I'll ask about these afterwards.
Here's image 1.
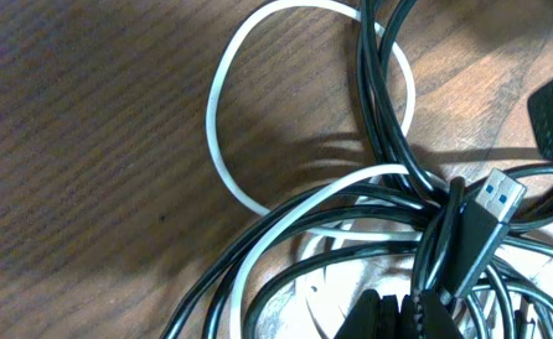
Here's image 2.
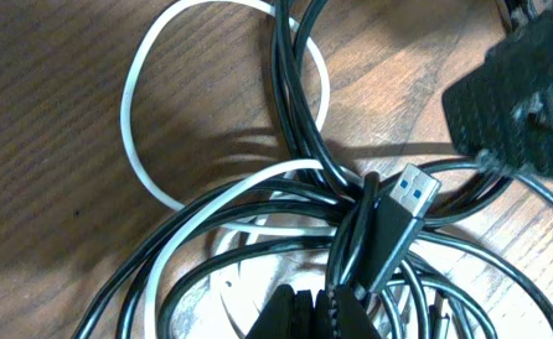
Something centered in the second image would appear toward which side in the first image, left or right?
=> Right
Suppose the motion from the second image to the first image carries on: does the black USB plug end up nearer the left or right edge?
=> Right
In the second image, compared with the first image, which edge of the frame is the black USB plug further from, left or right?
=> Right
